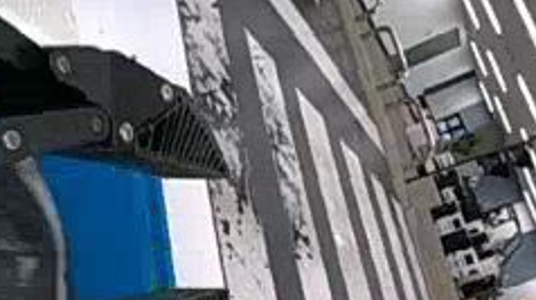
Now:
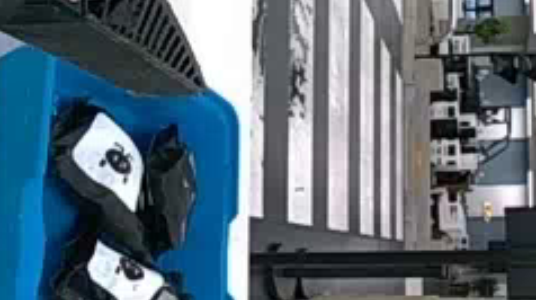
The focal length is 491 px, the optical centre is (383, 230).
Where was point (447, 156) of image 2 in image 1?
[466, 267]
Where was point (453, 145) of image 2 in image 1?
[469, 254]
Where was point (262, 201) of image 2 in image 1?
out of view
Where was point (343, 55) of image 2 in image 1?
[336, 192]
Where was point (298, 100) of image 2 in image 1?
[302, 242]
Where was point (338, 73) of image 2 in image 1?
[336, 209]
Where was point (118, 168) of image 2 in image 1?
out of view
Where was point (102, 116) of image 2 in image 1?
out of view
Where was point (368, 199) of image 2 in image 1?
out of view
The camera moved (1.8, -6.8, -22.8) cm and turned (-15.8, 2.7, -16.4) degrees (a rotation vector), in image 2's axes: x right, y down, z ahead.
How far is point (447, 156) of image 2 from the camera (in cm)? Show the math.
Match in image 1: (466, 267)
Lens distortion: small
Without the rotation = (466, 267) rotated by (15.8, -2.7, 16.4) degrees = (449, 151)
Parallax in y = 151 − 156 = -5 px, too small to triangulate
Estimated depth ≈ 803.7 cm
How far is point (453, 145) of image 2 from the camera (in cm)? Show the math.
Match in image 1: (469, 254)
Lens distortion: small
Without the rotation = (469, 254) rotated by (15.8, -2.7, 16.4) degrees = (456, 139)
Parallax in y = 139 − 145 = -6 px, too small to triangulate
Estimated depth ≈ 801.4 cm
